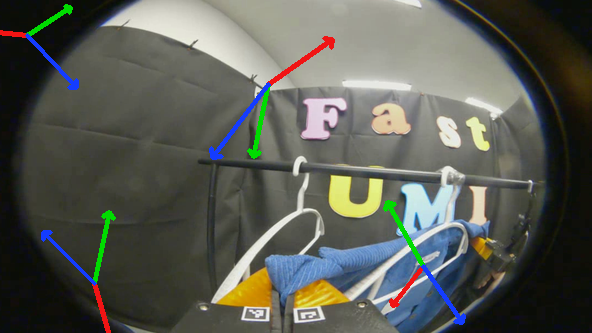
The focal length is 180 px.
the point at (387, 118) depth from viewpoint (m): 0.927
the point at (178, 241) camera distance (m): 0.635
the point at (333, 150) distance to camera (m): 1.022
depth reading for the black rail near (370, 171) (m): 0.233
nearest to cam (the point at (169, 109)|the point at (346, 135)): point at (169, 109)
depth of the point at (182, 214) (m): 0.693
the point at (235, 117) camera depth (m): 1.096
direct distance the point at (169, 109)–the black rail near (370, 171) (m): 0.941
